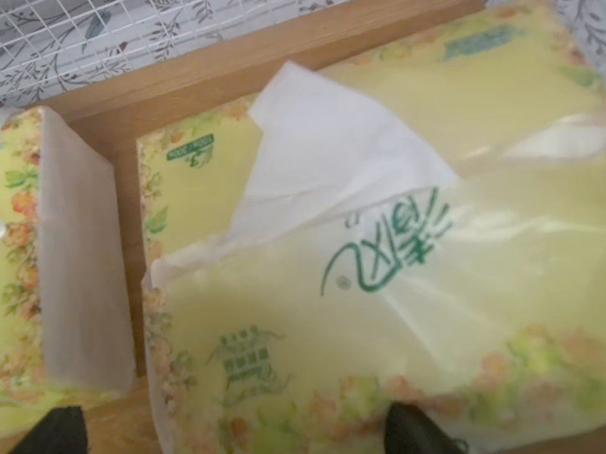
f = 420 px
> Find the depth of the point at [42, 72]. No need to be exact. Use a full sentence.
The distance from the camera to the point at [42, 72] is 10 inches.
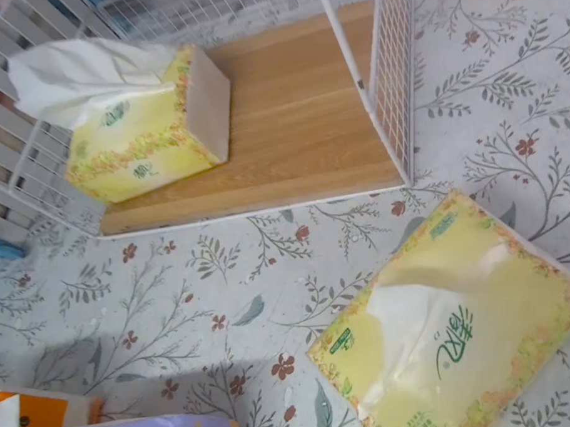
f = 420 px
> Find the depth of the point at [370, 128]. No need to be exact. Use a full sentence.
The distance from the camera to the point at [370, 128] is 13 inches.
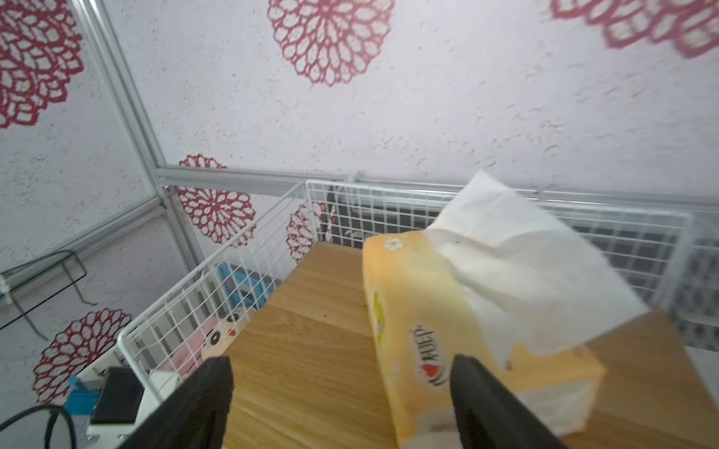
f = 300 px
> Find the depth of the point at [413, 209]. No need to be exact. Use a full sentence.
The distance from the camera to the point at [413, 209] is 16 inches.
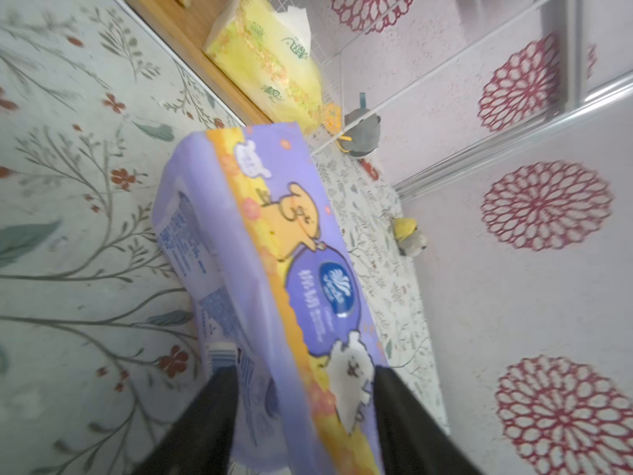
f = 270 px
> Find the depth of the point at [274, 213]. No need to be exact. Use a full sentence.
The distance from the camera to the point at [274, 213] is 4 inches.
